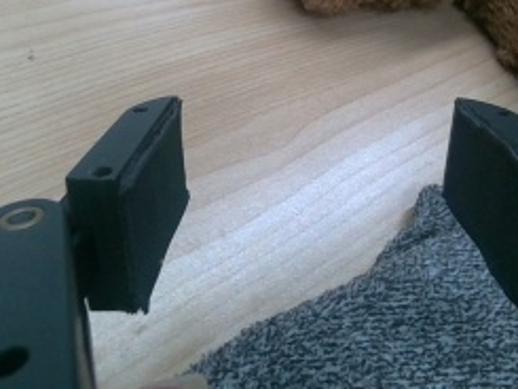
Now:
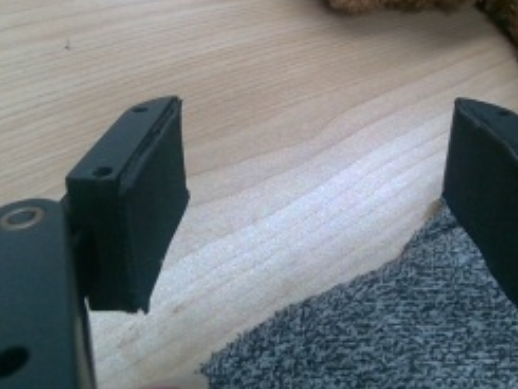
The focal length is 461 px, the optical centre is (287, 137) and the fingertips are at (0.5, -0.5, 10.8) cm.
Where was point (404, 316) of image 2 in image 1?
[373, 333]
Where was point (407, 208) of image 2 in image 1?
[380, 217]
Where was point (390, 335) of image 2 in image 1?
[357, 353]
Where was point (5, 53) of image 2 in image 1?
out of view
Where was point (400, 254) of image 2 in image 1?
[371, 267]
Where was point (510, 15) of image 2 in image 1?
[489, 14]
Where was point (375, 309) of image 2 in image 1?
[342, 327]
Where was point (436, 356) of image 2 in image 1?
[405, 374]
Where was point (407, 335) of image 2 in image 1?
[375, 352]
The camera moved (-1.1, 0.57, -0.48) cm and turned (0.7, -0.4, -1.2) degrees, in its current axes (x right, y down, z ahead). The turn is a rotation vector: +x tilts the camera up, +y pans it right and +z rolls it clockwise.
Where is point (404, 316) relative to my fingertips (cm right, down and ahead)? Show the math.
In image 1: (373, 333)
Lens distortion: small
With the camera's turn undone = (373, 333) rotated by (-0.7, 0.4, 1.2) degrees = (373, 342)
Parallax in x = 373 - 404 = -31 px
Pixels from centre = 373 - 287 = 86 px
Depth = (focal length * move right - pixels from centre * move ahead) / parallax = (461 * (-1.1) - 86 * (-0.48)) / (-31) = (-507.1 - (-41.28)) / (-31) = -465.82 / (-31) = 15.0 cm
Right of the camera = (x - centre x) * depth / focal length = (404 - 287) * 15.0 / 461 = 3.8 cm
Down from the camera = (y - centre y) * depth / focal length = (316 - 137) * 15.0 / 461 = 5.8 cm
From the fingertips = (right, down, depth) - fingertips = (3.8, 5.8, 15.0) - (0.5, -0.5, 10.8) = (3.3, 6.3, 4.2) cm
Between the fingers? no
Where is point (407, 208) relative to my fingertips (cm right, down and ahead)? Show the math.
In image 1: (380, 217)
Lens distortion: small
With the camera's turn undone = (380, 217) rotated by (-0.7, 0.4, 1.2) degrees = (382, 225)
Parallax in x = 382 - 407 = -25 px
Pixels from centre = 382 - 287 = 95 px
Depth = (focal length * move right - pixels from centre * move ahead) / parallax = (461 * (-1.1) - 95 * (-0.48)) / (-25) = (-507.1 - (-45.6)) / (-25) = -461.5 / (-25) = 18.5 cm
Right of the camera = (x - centre x) * depth / focal length = (407 - 287) * 18.5 / 461 = 4.8 cm
Down from the camera = (y - centre y) * depth / focal length = (208 - 137) * 18.5 / 461 = 2.8 cm
From the fingertips = (right, down, depth) - fingertips = (4.8, 2.8, 18.5) - (0.5, -0.5, 10.8) = (4.3, 3.3, 7.7) cm
Between the fingers? no
